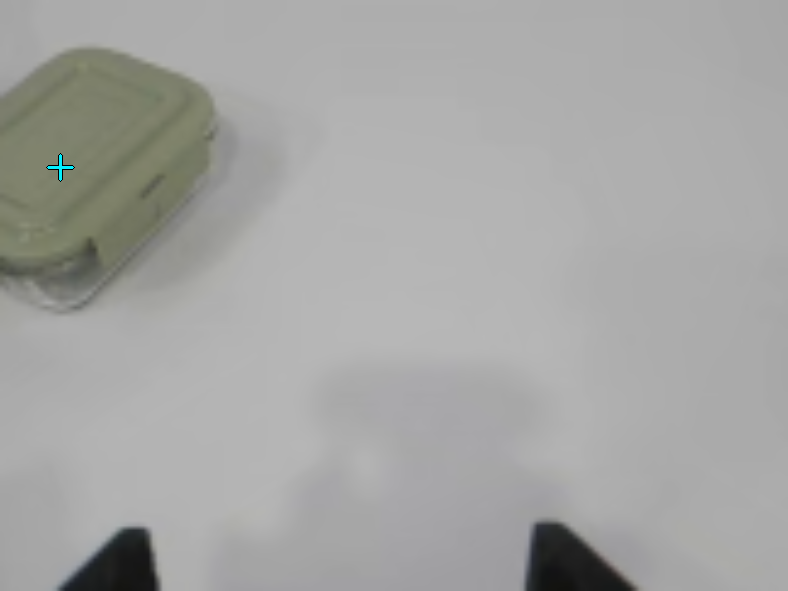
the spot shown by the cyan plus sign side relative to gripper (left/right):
Left
